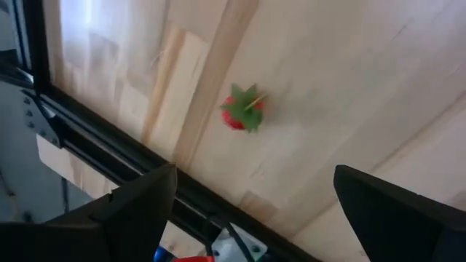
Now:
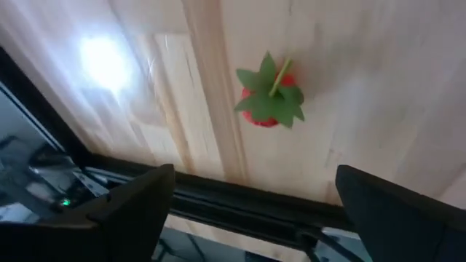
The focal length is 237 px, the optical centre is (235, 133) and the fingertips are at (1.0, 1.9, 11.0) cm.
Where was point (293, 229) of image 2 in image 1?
[204, 219]
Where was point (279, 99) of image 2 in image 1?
[248, 115]
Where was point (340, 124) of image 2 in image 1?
[274, 150]
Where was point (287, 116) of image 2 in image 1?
[249, 127]
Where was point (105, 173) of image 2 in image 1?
[58, 108]
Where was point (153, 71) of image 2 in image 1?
[167, 53]
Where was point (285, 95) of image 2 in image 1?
[253, 114]
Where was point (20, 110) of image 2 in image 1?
[13, 5]
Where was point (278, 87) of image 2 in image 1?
[251, 107]
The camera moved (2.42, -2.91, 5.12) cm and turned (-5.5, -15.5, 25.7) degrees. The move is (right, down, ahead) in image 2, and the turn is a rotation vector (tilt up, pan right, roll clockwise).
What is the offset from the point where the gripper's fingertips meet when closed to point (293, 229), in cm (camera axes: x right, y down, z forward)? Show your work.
Match in image 1: (204, 219)
Lens distortion: small
Corrected for the turn = (204, 219) rotated by (5.5, 15.5, -25.7) degrees = (302, 187)
Disparity in y = 187 − 229 = -42 px
Pixels from centre = 187 − 133 = 54 px
Depth = (focal length × move down − pixels from centre × move ahead) ÷ disparity = (237 × (-2.91) − 54 × 5.12) ÷ (-42) = (-689.67 − 276.48) ÷ (-42) = -966.15 ÷ (-42) = 23.0 cm
Right of the camera = (x − centre x) × depth ÷ focal length = (293 − 235) × 23.0 ÷ 237 = 5.6 cm
Down from the camera = (y − centre y) × depth ÷ focal length = (229 − 133) × 23.0 ÷ 237 = 9.3 cm
Offset = (right, down, depth) − fingertips = (5.6, 9.3, 23.0) − (1.0, 1.9, 11.0) = (4.6, 7.4, 12.0) cm
Between the fingers? no
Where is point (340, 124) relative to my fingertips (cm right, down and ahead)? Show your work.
Match in image 1: (274, 150)
Lens distortion: small
Corrected for the turn = (274, 150) rotated by (5.5, 15.5, -25.7) degrees = (341, 93)
Disparity in y = 93 − 124 = -31 px
Pixels from centre = 93 − 133 = -40 px
Depth = (focal length × move down − pixels from centre × move ahead) ÷ disparity = (237 × (-2.91) − (-40) × 5.12) ÷ (-31) = (-689.67 − (-204.8)) ÷ (-31) = -484.87 ÷ (-31) = 15.6 cm
Right of the camera = (x − centre x) × depth ÷ focal length = (340 − 235) × 15.6 ÷ 237 = 6.9 cm
Down from the camera = (y − centre y) × depth ÷ focal length = (124 − 133) × 15.6 ÷ 237 = -0.6 cm
Offset = (right, down, depth) − fingertips = (6.9, -0.6, 15.6) − (1.0, 1.9, 11.0) = (5.9, -2.5, 4.6) cm
Between the fingers? no
